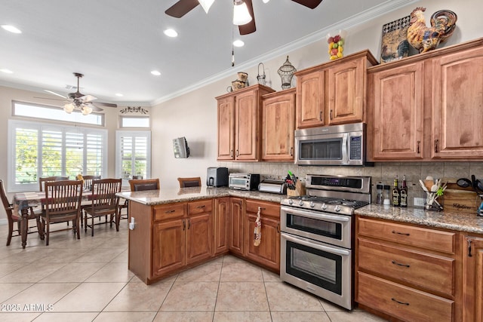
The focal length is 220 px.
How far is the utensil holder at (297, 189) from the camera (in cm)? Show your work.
Edge pixels: (286, 189), (305, 189)
Real span ~ 23.3 cm
Apparent span = 305 - 286 = 19 px
Depth = focal length * real span / apparent span = 220 * 23.3 / 19 = 269.8 cm
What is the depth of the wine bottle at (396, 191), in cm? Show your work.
Edge pixels: (395, 177), (396, 206)
Real span ~ 29.3 cm
Apparent span = sqrt((396 - 395)**2 + (206 - 177)**2) = 29 px
Depth = focal length * real span / apparent span = 220 * 29.3 / 29 = 222.3 cm
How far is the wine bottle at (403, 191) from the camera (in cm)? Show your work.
Edge pixels: (403, 176), (403, 207)
Real span ~ 30.4 cm
Apparent span = 207 - 176 = 31 px
Depth = focal length * real span / apparent span = 220 * 30.4 / 31 = 215.7 cm
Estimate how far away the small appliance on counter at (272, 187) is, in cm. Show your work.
Edge pixels: (258, 184), (286, 187)
Real span ~ 38.2 cm
Apparent span = sqrt((286 - 258)**2 + (187 - 184)**2) = 28 px
Depth = focal length * real span / apparent span = 220 * 38.2 / 28 = 300.1 cm
